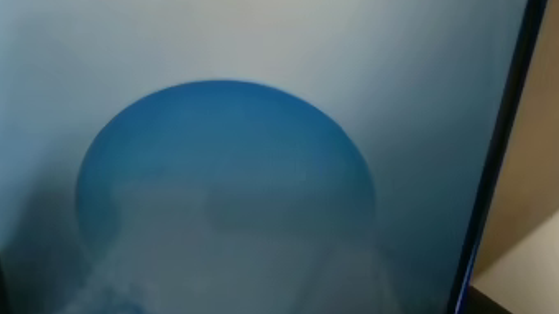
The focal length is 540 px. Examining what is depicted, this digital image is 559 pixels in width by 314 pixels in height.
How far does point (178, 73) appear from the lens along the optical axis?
0.071 m

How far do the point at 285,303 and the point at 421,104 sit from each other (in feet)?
0.132

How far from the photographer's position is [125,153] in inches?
3.01

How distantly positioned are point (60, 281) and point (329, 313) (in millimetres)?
46

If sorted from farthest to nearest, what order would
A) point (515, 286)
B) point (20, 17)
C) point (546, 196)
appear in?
point (515, 286), point (546, 196), point (20, 17)

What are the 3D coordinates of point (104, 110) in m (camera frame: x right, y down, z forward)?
(-0.025, -0.006, 0.073)

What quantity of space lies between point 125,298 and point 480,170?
2.37 inches

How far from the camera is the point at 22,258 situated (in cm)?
8.5

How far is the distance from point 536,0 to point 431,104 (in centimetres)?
1.8

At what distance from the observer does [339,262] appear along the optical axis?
88 millimetres

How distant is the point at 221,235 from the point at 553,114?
40.5 centimetres

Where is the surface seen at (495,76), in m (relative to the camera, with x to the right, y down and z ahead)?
(0.028, -0.011, 0.072)

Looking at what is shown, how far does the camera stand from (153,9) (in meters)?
0.066

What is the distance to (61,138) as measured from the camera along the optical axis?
7.5 cm

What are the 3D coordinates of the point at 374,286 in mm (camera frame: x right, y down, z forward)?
(15, 21, 90)

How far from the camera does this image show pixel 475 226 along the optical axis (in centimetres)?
8.5

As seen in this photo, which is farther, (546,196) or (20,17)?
(546,196)

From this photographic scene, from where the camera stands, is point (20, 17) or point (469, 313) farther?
point (469, 313)

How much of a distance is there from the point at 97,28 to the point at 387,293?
6.1cm

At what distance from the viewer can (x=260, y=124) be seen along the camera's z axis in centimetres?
7.5

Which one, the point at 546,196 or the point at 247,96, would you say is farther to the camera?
the point at 546,196

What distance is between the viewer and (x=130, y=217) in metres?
0.082

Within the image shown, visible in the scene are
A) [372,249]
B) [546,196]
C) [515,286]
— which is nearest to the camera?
[372,249]
